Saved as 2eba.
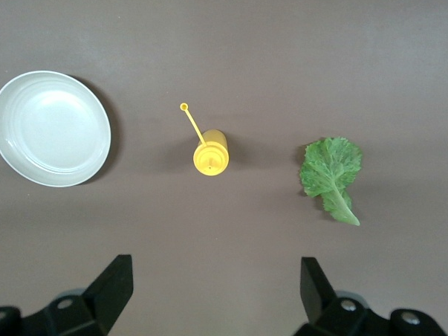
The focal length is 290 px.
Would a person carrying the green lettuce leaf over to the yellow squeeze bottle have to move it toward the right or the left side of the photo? Left.
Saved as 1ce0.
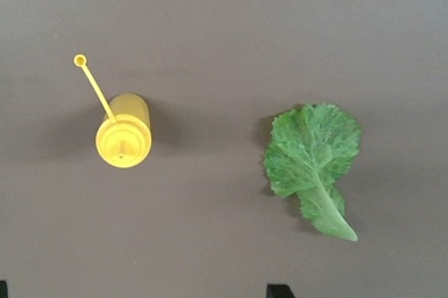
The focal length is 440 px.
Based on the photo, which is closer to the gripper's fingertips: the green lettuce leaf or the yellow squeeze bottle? The yellow squeeze bottle.
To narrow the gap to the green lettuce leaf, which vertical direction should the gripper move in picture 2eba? Up.
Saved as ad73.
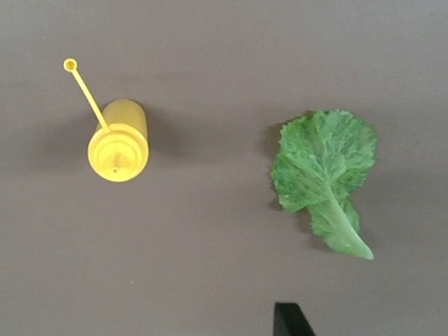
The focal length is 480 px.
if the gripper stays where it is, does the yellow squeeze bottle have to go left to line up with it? No.
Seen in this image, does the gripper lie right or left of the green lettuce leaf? Left.
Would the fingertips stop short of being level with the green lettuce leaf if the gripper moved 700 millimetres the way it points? No.
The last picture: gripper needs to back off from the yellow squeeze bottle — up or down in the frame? Down.
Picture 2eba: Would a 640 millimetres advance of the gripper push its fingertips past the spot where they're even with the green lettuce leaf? Yes.
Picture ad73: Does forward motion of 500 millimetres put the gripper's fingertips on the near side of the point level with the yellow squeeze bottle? No.
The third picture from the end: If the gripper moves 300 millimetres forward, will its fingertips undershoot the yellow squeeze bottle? No.
